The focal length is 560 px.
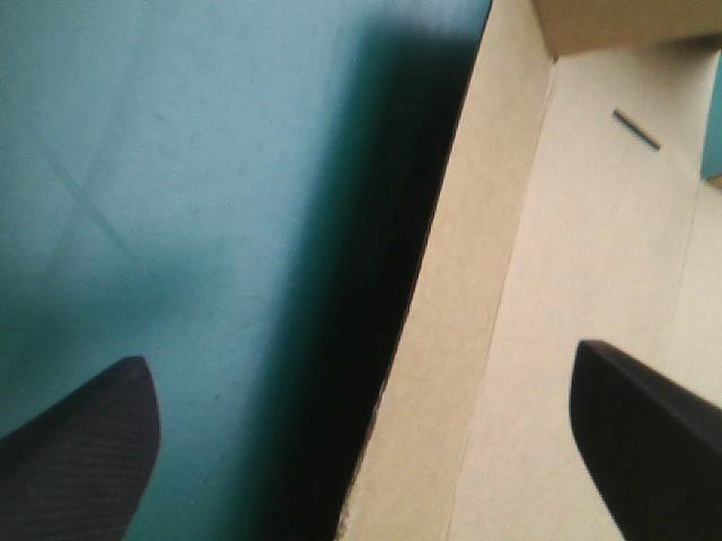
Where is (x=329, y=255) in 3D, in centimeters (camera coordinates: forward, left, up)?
(21.9, 1.1, -0.5)

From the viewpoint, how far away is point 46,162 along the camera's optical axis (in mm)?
163

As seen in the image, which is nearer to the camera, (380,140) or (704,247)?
(380,140)

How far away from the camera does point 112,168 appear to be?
0.568ft

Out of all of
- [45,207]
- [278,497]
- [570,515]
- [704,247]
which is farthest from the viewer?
[704,247]

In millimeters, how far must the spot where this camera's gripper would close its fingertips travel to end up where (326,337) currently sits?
100

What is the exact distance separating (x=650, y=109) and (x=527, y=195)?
13.0cm

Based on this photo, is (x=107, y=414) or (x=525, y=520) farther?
(x=525, y=520)

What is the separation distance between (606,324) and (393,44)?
8.25 inches

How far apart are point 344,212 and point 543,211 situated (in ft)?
0.412

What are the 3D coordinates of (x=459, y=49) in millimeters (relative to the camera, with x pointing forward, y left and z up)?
(256, -47, 89)

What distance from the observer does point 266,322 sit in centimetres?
20.4

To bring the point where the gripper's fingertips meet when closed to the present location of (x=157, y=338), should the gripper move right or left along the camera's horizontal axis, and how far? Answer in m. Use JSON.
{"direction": "left", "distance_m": 0.066}

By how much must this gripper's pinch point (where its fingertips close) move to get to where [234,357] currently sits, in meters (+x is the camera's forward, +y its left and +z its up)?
(0.077, 0.045, -0.009)

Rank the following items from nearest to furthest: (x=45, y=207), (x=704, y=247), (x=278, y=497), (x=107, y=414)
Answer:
1. (x=107, y=414)
2. (x=45, y=207)
3. (x=278, y=497)
4. (x=704, y=247)

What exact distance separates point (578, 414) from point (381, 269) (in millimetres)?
125

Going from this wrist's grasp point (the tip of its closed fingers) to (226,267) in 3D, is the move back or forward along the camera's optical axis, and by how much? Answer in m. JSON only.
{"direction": "forward", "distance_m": 0.074}

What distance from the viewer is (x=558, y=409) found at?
30.7cm

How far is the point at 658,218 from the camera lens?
1.181ft

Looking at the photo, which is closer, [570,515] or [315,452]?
[315,452]

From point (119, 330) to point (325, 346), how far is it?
7.7 cm

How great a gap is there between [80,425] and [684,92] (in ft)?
1.339

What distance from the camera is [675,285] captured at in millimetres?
376

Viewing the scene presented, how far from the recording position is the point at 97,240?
17.1cm

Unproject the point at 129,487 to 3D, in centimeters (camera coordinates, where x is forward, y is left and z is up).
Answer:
(10.6, 4.3, -4.6)

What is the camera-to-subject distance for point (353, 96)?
8.81 inches

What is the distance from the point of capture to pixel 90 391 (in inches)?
3.90
